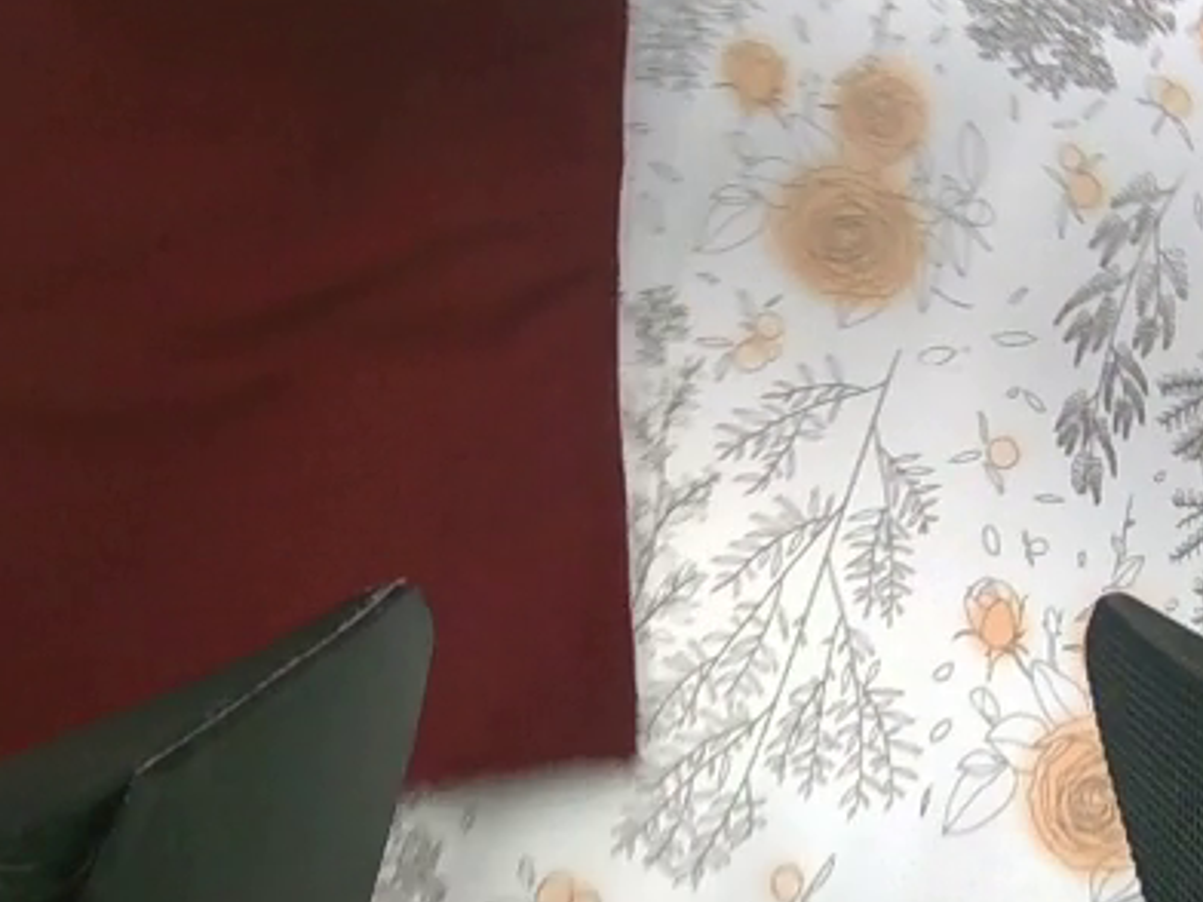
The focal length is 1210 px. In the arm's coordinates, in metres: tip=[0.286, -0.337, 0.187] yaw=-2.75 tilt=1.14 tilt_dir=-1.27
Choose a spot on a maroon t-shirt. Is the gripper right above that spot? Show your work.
Maroon t-shirt: pixel (201, 280)
Where the gripper would land: (622, 701)
Offset right in the image ≈ -0.108 m
Offset up in the image ≈ 0.098 m
Image right, in the arm's axes = (cos(yaw), sin(yaw)) = (cos(-2.75), sin(-2.75)) = (-0.924, -0.382)
Image up, in the arm's axes = (-sin(yaw), cos(yaw)) = (0.382, -0.924)
Move = offset right · image right + offset up · image up = -0.108 · (-0.924, -0.382) + 0.098 · (0.382, -0.924) = (0.137, -0.049) m
New position = tip + move = (0.286, -0.337) + (0.137, -0.049) = (0.423, -0.386) m
Distance to move = √(0.137² + (-0.049)²) = 0.145 m
Lined up (within 0.02 m)? 0.145 ≥ 0.02, so no
